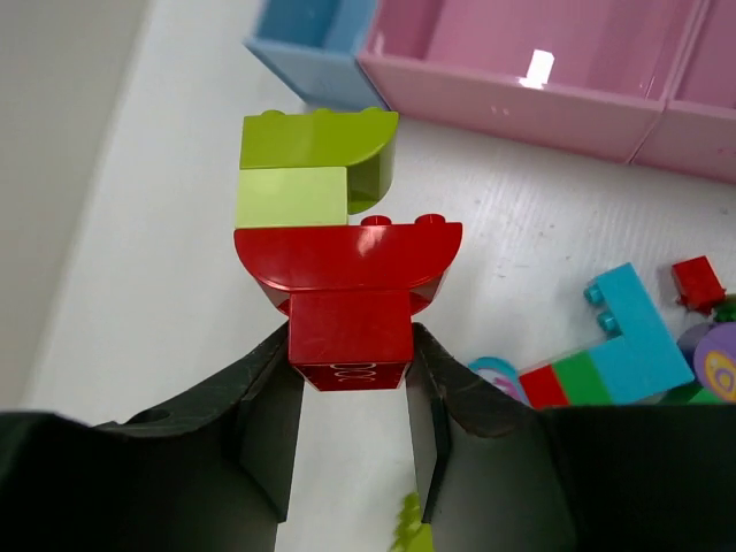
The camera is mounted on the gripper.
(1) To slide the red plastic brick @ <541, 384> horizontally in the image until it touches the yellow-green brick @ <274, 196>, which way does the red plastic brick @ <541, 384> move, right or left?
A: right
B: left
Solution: B
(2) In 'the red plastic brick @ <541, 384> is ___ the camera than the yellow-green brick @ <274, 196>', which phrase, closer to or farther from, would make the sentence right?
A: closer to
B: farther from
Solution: B
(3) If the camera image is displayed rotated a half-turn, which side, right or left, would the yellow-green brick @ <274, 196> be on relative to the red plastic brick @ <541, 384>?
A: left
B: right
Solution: B
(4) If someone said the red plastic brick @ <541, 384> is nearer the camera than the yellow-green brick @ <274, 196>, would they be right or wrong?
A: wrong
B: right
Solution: A
